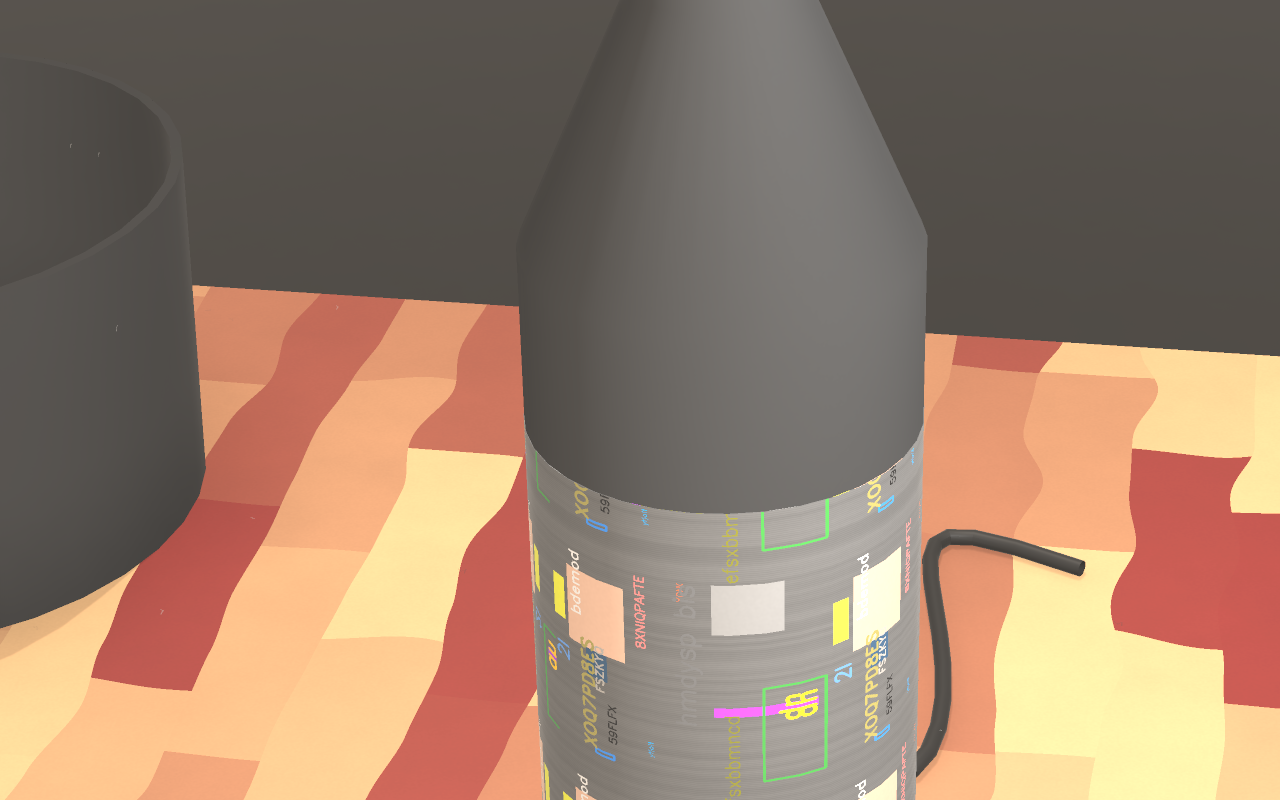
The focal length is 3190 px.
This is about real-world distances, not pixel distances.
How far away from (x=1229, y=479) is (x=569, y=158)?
1.157ft

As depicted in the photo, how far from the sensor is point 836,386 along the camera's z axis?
0.566 meters

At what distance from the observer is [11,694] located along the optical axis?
31.25 inches

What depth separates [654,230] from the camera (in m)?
0.556

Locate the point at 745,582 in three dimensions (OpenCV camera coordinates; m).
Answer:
(0.019, 0.033, 0.580)

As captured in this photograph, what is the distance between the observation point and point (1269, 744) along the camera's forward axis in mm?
762

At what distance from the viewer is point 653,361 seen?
560mm

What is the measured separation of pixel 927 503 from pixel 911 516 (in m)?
0.265

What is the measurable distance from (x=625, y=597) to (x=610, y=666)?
0.017m

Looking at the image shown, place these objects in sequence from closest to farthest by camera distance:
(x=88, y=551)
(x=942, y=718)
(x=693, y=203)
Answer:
(x=693, y=203), (x=942, y=718), (x=88, y=551)

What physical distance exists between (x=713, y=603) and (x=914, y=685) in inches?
2.40

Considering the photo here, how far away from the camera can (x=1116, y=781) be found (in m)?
0.751

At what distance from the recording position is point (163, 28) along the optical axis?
9.703ft

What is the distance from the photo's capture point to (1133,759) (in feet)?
2.488

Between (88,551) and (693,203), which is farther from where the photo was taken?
(88,551)

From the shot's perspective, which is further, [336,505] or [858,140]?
[336,505]

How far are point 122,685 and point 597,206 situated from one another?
28.4 centimetres

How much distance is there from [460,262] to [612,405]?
196.1 cm

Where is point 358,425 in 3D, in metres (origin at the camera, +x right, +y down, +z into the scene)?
(-0.080, 0.007, 0.908)

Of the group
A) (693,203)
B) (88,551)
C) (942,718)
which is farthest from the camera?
(88,551)

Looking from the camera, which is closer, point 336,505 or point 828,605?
point 828,605

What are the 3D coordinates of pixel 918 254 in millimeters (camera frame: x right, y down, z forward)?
(50, -26, 577)

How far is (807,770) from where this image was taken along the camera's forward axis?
60.4 cm
